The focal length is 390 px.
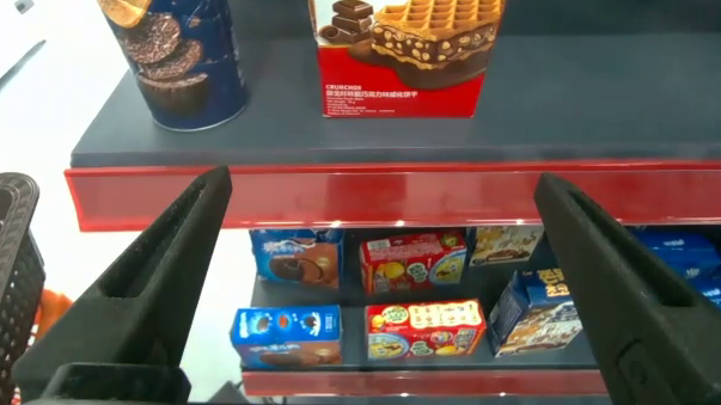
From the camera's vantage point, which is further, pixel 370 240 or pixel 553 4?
pixel 370 240

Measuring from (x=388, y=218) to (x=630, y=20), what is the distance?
286 millimetres

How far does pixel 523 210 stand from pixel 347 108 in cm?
12.9

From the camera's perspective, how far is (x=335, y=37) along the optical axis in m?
0.22

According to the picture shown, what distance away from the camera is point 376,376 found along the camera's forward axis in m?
0.55

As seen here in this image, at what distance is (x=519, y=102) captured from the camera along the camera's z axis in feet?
0.88

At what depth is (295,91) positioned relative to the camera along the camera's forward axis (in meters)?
0.28

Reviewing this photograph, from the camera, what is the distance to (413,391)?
22.39 inches

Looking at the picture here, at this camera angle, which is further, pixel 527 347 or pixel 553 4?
pixel 527 347

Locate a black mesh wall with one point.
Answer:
(0, 272)

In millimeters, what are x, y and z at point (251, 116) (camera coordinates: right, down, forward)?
(-73, -58, 262)

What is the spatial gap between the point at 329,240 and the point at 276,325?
14.3cm

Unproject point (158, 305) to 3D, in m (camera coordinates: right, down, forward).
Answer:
(-0.042, 0.022, 0.080)

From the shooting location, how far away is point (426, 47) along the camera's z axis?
0.721 ft

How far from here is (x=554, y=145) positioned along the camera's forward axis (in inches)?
9.44

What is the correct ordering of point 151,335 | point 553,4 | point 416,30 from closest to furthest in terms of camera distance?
point 151,335, point 416,30, point 553,4

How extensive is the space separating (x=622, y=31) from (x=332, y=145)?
10.60 inches

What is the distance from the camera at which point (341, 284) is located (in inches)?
24.76
